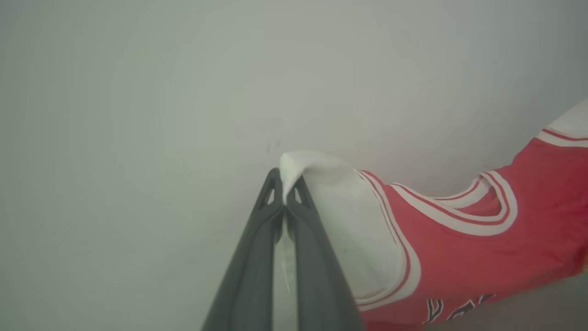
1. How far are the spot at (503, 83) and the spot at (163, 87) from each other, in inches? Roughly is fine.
18 in
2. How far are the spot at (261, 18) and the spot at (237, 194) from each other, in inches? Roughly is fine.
8 in
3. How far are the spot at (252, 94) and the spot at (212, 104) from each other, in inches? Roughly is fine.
2 in
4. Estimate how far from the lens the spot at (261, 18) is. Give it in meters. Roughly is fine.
0.24 m
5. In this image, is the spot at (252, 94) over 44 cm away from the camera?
no
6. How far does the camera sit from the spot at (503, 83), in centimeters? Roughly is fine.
32 cm
